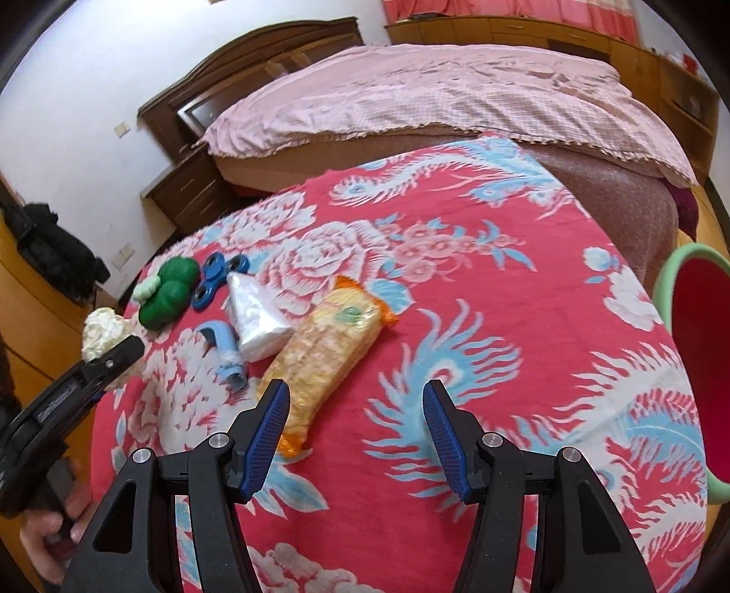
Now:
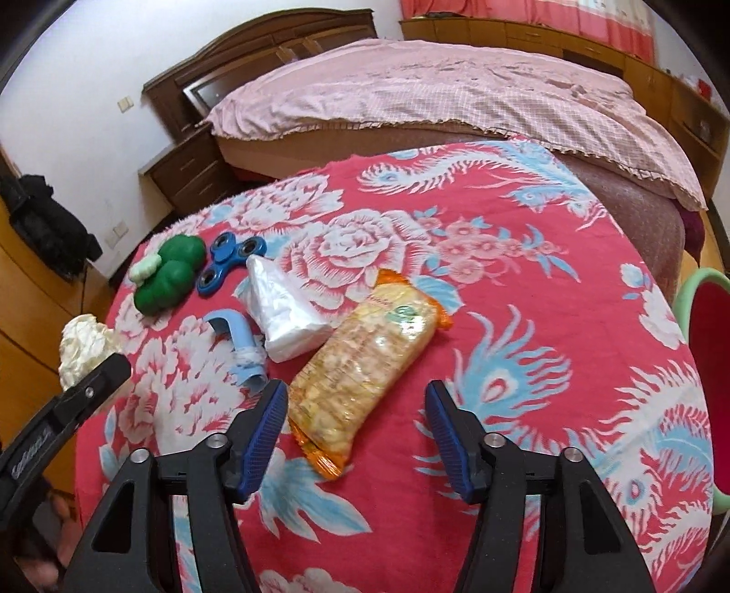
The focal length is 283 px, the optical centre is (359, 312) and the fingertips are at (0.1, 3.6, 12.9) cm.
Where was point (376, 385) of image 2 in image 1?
[324, 376]
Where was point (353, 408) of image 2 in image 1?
[306, 396]
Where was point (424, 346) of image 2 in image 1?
[372, 342]
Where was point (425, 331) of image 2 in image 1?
[369, 328]
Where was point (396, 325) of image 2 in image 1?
[343, 324]
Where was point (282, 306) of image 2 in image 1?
[253, 314]
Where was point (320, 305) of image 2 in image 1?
[291, 312]
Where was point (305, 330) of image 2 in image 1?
[271, 333]
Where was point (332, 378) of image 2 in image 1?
[291, 372]
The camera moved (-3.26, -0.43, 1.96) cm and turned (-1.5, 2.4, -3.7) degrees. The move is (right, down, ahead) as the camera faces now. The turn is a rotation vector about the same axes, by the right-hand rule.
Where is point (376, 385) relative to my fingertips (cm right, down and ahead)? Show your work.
Match in image 1: (324, 376)
Lens distortion: small
With the camera's turn undone = (324, 376) rotated by (1.5, -2.4, 3.7) degrees = (308, 366)
Parallax in x = 308 - 376 = -68 px
Pixels from centre = 308 - 359 = -51 px
Depth = (focal length * move right - pixels from centre * move ahead) / parallax = (283 * (-3.26) - (-51) * 1.96) / (-68) = (-922.58 - (-99.96)) / (-68) = -822.62 / (-68) = 12.1 cm
Right of the camera = (x - centre x) * depth / focal length = (376 - 359) * 12.1 / 283 = 0.7 cm
Down from the camera = (y - centre y) * depth / focal length = (385 - 312) * 12.1 / 283 = 3.1 cm
From the fingertips = (right, down, depth) - fingertips = (0.7, 3.1, 12.1) - (0.1, 3.6, 12.9) = (0.6, -0.5, -0.8) cm
Between the fingers? yes
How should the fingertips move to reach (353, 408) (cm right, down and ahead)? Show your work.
Match in image 1: (306, 396)
Lens distortion: small
With the camera's turn undone = (306, 396) rotated by (1.5, -2.4, 3.7) degrees = (289, 385)
Parallax in x = 289 - 353 = -64 px
Pixels from centre = 289 - 359 = -70 px
Depth = (focal length * move right - pixels from centre * move ahead) / parallax = (283 * (-3.26) - (-70) * 1.96) / (-64) = (-922.58 - (-137.2)) / (-64) = -785.38 / (-64) = 12.3 cm
Right of the camera ≈ -0.2 cm
Down from the camera ≈ 4.4 cm
From the fingertips = (right, down, depth) - fingertips = (-0.2, 4.4, 12.3) - (0.1, 3.6, 12.9) = (-0.3, 0.8, -0.6) cm
Between the fingers? yes
